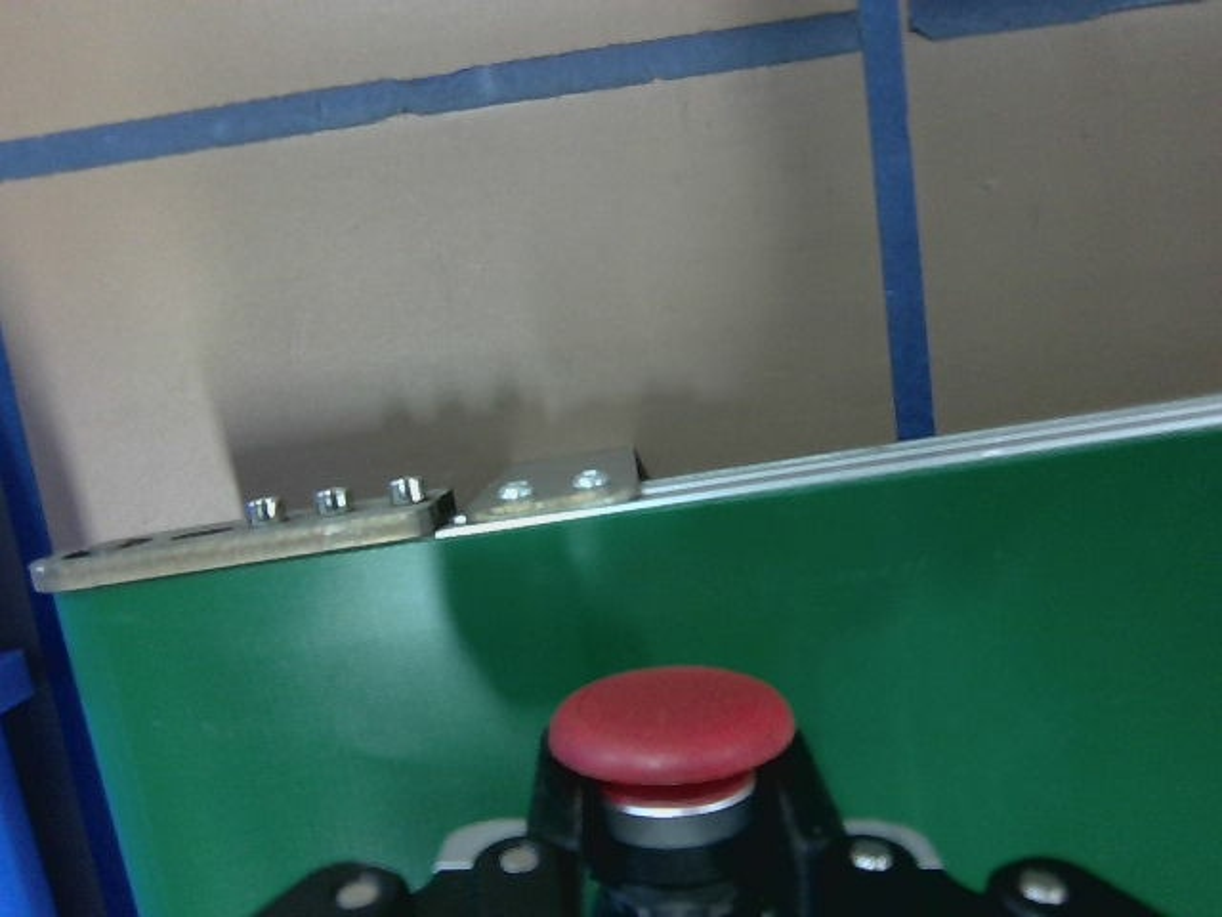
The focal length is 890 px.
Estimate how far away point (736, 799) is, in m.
0.135
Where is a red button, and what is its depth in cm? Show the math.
Pixel: (676, 725)
Endpoints: (550, 726), (793, 726)
Span in the image = 793 - 550 = 243 px
Actual span: about 3.9 cm
Depth = focal length * actual span / span in the image = 890 * 3.9 / 243 = 14.3 cm
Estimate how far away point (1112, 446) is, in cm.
16.5
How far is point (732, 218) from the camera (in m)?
0.224
